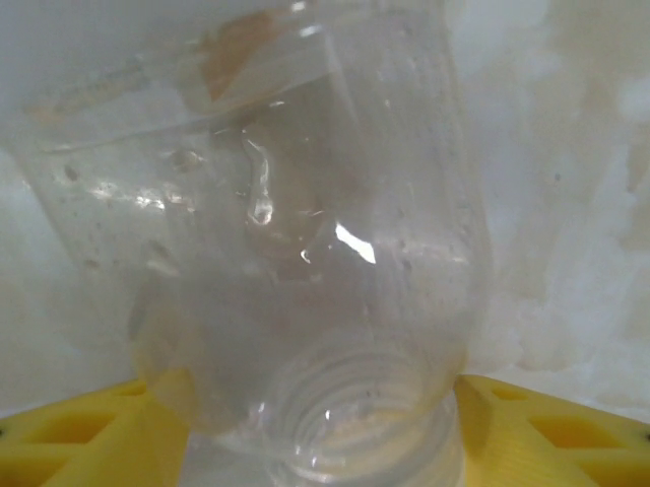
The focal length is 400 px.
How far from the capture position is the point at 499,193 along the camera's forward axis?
0.113m

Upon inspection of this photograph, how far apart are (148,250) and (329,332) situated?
0.051 meters

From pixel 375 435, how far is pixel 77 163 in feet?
0.342

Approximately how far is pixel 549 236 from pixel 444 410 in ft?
0.202

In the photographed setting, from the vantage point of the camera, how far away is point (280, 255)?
0.336 ft

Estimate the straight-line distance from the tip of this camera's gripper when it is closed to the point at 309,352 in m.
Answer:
0.017

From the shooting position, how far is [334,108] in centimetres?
10.0

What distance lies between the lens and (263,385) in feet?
0.357

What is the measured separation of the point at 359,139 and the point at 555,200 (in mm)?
63

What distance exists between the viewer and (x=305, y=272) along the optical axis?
105mm

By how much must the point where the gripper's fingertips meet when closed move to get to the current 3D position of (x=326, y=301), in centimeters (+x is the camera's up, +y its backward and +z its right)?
(1.9, -1.4, 0.1)

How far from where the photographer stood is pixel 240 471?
0.117 meters

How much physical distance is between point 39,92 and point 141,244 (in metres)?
0.039

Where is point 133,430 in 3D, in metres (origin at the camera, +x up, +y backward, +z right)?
(-0.032, -0.068, -0.032)

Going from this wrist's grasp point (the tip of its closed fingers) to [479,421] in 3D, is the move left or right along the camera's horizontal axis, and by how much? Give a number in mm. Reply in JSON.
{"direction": "right", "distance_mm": 33}

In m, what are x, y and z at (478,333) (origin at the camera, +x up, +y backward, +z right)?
(-0.026, -0.122, 0.049)

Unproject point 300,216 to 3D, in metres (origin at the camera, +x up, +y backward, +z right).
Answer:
(0.008, -0.101, -0.005)

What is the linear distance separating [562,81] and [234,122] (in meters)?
0.090

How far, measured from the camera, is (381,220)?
10.7cm

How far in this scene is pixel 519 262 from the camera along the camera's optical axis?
0.391 feet

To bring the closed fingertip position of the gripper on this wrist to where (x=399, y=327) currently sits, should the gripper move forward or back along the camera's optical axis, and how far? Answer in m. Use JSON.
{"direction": "forward", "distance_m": 0.019}

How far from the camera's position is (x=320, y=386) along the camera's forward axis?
0.363 feet
